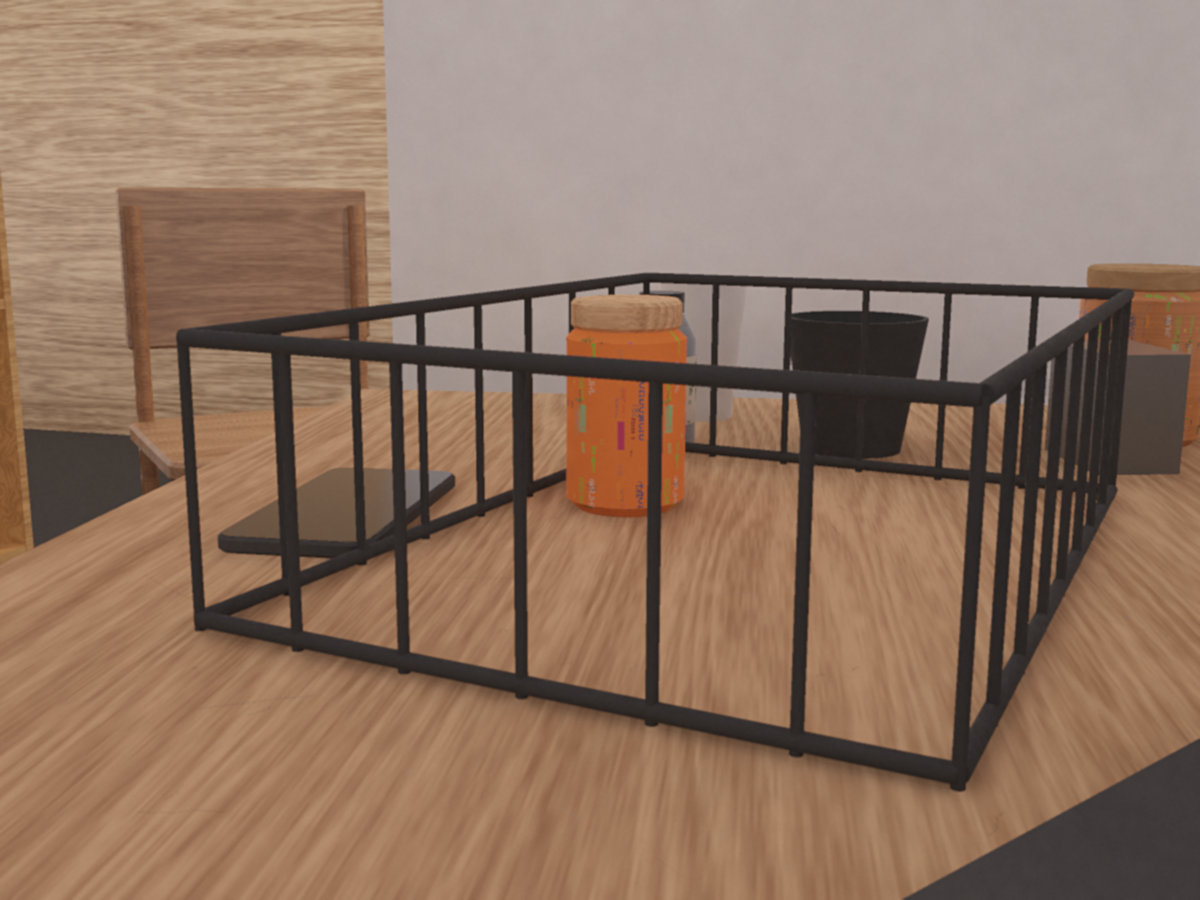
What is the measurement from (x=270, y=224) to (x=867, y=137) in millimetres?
1364

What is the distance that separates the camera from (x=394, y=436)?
0.42 metres

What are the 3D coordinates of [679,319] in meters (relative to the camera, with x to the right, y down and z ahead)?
(0.041, -0.067, 0.651)

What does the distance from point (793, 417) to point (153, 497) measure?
0.47 m

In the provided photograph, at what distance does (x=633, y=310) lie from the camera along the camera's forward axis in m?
0.63

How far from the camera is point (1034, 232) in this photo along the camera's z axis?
43.84 inches

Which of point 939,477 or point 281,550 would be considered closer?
point 281,550

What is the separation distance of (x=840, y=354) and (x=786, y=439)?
6.2cm

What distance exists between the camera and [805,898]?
30.1 cm

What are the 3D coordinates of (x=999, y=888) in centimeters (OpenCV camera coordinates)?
(8.9, 9.8, 28.3)

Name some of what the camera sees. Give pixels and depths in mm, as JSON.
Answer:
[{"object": "jar", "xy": [622, 406], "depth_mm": 638}]

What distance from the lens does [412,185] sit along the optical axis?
1.18m

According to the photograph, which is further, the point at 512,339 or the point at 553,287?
the point at 512,339

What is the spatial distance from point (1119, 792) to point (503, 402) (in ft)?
2.40

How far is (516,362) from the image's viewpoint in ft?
1.30

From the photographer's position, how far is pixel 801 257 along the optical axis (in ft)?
3.75

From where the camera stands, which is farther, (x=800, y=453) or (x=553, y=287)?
(x=553, y=287)

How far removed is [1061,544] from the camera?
0.52 meters
